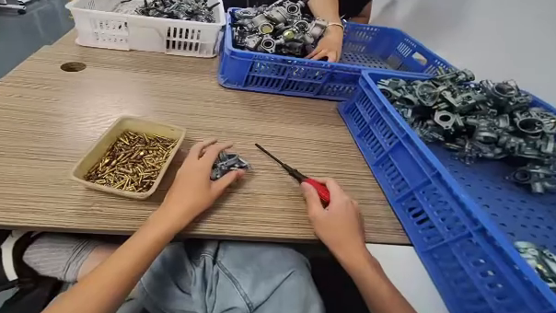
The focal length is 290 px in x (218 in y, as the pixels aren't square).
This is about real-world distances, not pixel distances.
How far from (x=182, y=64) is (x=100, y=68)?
218 mm

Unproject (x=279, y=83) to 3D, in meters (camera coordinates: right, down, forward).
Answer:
(0.006, -0.243, 0.721)

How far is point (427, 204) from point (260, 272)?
0.278 metres

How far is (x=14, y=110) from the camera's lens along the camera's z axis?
462 millimetres

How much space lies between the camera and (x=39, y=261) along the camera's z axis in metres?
0.490

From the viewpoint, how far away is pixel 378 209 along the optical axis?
1.898 feet

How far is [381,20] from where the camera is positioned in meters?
1.341

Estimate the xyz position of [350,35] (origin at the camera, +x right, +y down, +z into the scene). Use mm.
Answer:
(285, -617, 1093)

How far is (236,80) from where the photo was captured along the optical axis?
68.1 centimetres

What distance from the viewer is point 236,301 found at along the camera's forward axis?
0.453 m

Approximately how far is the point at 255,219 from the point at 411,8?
1.281 meters

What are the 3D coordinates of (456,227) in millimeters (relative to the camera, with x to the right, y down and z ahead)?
(238, 118, 506)

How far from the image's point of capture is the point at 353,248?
1.478 feet

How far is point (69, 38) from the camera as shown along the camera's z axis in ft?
2.162

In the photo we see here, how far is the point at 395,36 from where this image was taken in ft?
3.400
